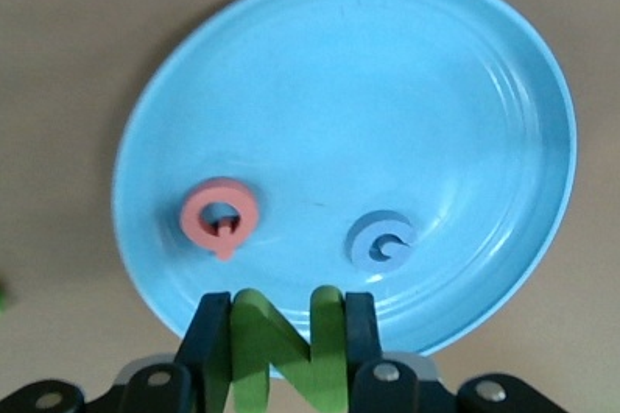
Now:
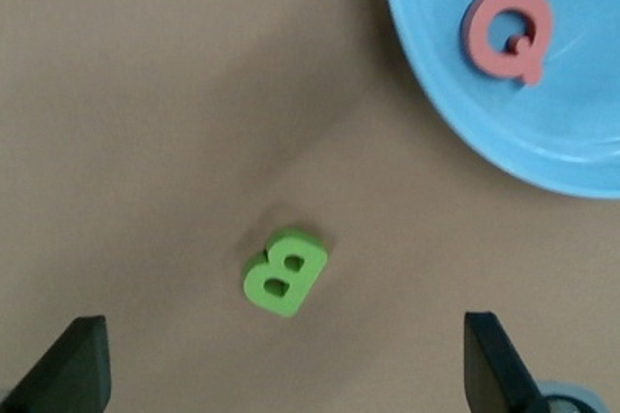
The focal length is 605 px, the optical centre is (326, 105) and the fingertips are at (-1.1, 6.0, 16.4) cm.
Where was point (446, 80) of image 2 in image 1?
[153, 232]
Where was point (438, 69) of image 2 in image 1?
[143, 225]
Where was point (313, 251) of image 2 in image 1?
out of view
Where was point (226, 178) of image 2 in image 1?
out of view
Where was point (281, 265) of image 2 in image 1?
out of view
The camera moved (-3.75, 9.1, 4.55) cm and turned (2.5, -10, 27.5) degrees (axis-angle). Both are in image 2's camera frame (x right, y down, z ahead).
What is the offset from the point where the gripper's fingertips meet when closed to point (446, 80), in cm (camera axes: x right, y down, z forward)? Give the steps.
Match in image 1: (153, 232)
Lens distortion: small
Without the rotation = (153, 232) rotated by (-2.5, 10, -27.5) degrees = (340, 296)
Disparity in y = 296 - 80 = 216 px
Pixels from centre = 296 - 105 = 191 px
Depth = (focal length * move down - pixels from centre * move ahead) / disparity = (605 * 9.1 - 191 * 4.55) / 216 = (5505.5 - 869.05) / 216 = 4636.45 / 216 = 21.5 cm
Right of the camera = (x - centre x) * depth / focal length = (446 - 326) * 21.5 / 605 = 4.3 cm
Down from the camera = (y - centre y) * depth / focal length = (80 - 105) * 21.5 / 605 = -0.9 cm
Offset = (right, down, depth) - fingertips = (4.3, -0.9, 21.5) - (-1.1, 6.0, 16.4) = (5.4, -6.9, 5.1) cm
Between the fingers? no
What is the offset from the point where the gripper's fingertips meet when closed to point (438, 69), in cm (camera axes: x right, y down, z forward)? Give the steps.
Match in image 1: (143, 225)
Lens distortion: small
Without the rotation = (143, 225) rotated by (-2.5, 10, -27.5) degrees = (328, 294)
Disparity in y = 294 - 69 = 225 px
Pixels from centre = 294 - 105 = 189 px
Depth = (focal length * move down - pixels from centre * move ahead) / disparity = (605 * 9.1 - 189 * 4.55) / 225 = (5505.5 - 859.95) / 225 = 4645.55 / 225 = 20.6 cm
Right of the camera = (x - centre x) * depth / focal length = (438 - 326) * 20.6 / 605 = 3.8 cm
Down from the camera = (y - centre y) * depth / focal length = (69 - 105) * 20.6 / 605 = -1.2 cm
Offset = (right, down, depth) - fingertips = (3.8, -1.2, 20.6) - (-1.1, 6.0, 16.4) = (4.9, -7.2, 4.2) cm
Between the fingers? no
